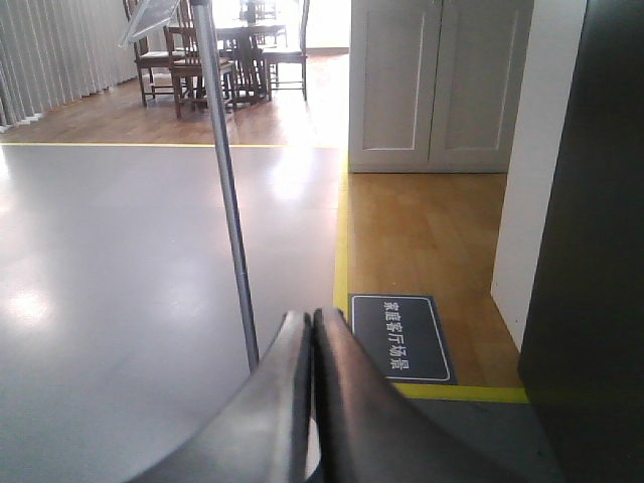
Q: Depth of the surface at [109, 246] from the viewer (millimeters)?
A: 2211 millimeters
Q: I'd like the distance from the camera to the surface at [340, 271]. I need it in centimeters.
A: 193.8 centimeters
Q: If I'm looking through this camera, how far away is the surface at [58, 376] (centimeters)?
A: 145.3 centimeters
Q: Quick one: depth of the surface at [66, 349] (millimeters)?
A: 1566 millimeters
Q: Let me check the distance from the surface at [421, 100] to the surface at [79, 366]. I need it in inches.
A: 85.2 inches
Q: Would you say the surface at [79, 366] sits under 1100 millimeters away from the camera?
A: no
